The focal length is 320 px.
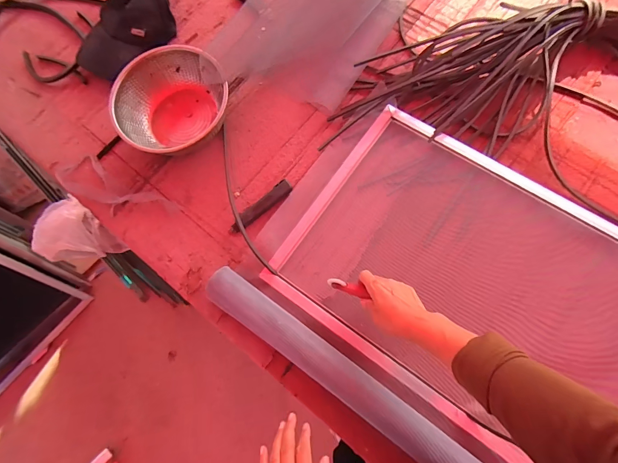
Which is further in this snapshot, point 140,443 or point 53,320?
point 53,320

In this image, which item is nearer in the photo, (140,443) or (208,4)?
(208,4)

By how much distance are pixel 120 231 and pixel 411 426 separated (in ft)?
2.31

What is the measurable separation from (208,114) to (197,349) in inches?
36.64

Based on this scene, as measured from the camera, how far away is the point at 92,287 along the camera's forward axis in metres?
1.41

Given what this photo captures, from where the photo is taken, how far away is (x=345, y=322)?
61.6 centimetres

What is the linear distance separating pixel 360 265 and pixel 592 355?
0.43 m

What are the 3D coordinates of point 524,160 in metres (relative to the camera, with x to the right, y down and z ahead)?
(0.436, -0.144, 0.657)

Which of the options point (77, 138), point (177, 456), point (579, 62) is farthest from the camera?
point (177, 456)

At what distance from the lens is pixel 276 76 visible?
786 mm

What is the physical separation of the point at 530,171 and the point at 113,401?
154.7 centimetres

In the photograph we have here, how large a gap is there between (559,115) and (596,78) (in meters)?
0.12

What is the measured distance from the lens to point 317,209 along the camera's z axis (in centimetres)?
66.9

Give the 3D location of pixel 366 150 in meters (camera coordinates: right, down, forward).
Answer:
(0.122, -0.173, 0.688)

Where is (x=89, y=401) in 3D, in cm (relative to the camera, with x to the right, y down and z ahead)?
(-84.7, 65.7, 125.2)

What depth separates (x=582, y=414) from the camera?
0.28 m

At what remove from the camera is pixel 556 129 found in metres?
0.67

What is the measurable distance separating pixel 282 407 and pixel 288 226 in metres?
0.86

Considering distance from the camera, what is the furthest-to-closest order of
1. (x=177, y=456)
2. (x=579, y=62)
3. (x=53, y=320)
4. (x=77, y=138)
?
1. (x=53, y=320)
2. (x=177, y=456)
3. (x=77, y=138)
4. (x=579, y=62)

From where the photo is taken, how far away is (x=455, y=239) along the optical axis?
2.070 ft

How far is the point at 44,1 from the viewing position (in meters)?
0.91

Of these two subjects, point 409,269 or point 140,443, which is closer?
point 409,269

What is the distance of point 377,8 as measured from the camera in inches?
31.71
